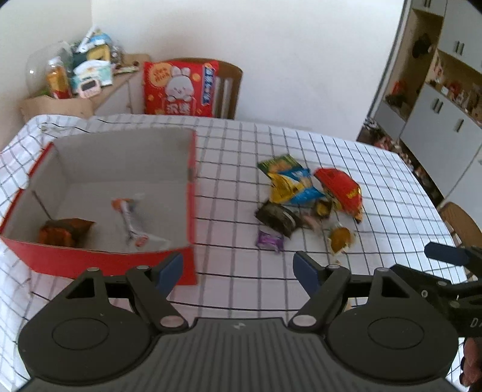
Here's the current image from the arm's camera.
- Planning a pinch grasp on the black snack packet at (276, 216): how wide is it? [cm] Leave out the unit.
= 3.8
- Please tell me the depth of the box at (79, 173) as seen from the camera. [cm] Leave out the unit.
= 34.8
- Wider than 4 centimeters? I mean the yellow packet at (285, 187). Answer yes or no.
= yes
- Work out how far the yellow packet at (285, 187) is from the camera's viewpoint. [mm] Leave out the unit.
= 380
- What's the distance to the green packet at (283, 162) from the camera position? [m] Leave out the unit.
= 0.457
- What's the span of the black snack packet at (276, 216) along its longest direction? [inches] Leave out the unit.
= 2.6
